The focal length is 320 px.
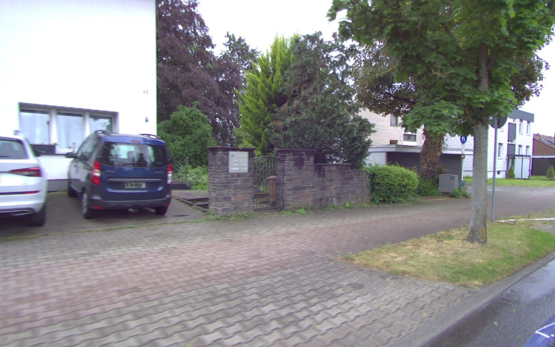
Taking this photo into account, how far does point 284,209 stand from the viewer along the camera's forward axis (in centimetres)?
894

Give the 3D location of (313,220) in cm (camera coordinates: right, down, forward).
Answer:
(86, 109, 777)

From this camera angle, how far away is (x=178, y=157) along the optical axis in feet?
51.4

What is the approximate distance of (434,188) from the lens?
17.2 metres

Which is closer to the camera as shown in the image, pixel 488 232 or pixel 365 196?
pixel 488 232

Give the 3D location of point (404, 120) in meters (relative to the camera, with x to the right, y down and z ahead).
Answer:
(2.36, -0.94, 5.91)

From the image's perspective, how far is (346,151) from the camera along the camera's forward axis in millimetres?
11139

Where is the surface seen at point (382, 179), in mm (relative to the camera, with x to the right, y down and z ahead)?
(3768, 197, 11474)

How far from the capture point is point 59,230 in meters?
5.74

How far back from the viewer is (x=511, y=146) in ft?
110

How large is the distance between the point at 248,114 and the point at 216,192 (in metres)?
7.81

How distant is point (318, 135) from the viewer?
11558mm

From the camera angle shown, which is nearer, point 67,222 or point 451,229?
point 67,222

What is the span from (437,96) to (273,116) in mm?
8937

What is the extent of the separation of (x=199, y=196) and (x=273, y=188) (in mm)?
2323

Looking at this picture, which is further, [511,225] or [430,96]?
[511,225]

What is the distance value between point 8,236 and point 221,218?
3751 mm

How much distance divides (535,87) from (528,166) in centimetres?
2383

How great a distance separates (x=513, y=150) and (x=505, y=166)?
2.76 meters

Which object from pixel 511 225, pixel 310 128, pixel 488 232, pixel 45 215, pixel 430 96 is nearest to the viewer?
pixel 430 96

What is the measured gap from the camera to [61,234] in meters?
5.62

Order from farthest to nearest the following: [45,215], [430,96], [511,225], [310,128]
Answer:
[310,128] → [511,225] → [45,215] → [430,96]

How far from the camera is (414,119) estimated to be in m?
5.35
